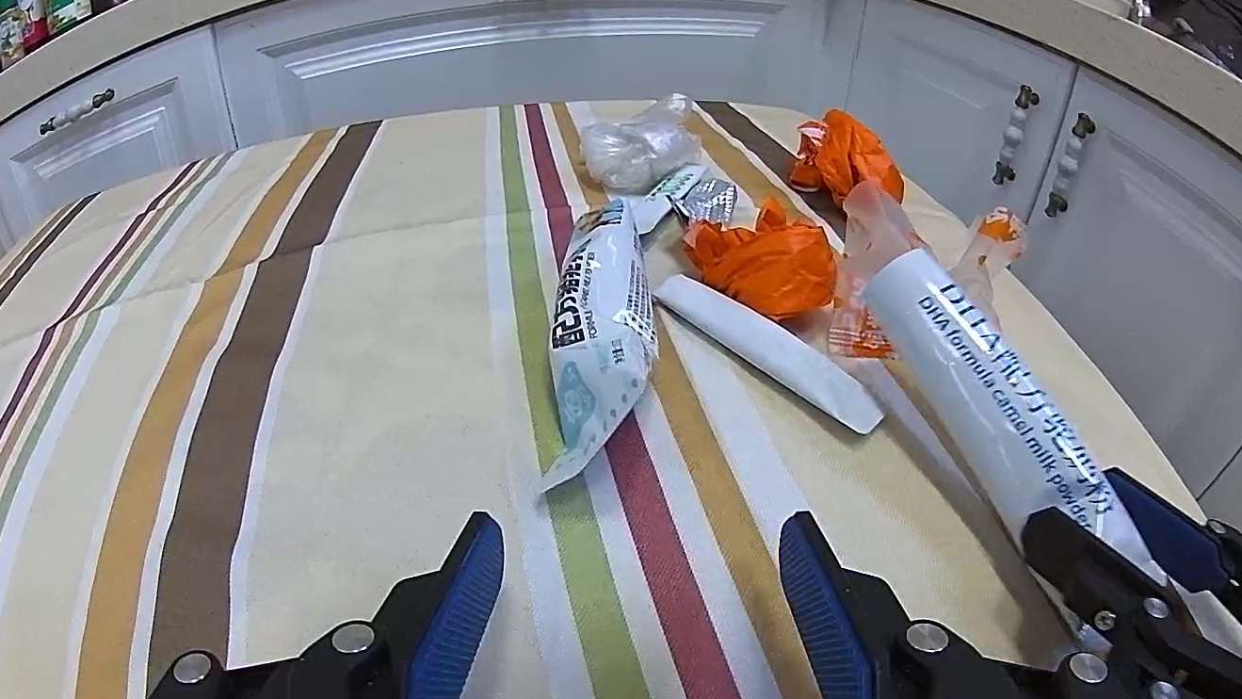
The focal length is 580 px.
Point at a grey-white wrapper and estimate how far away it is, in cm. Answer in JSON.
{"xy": [599, 328], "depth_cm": 17.5}
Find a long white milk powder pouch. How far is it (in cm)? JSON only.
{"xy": [971, 376], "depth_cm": 15.1}
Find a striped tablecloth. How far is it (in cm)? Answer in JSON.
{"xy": [266, 431], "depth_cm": 16.7}
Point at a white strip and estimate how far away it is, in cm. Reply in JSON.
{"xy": [774, 357], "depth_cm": 19.2}
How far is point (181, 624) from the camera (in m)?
0.11
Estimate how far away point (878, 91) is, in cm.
68.2
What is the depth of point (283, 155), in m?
0.36
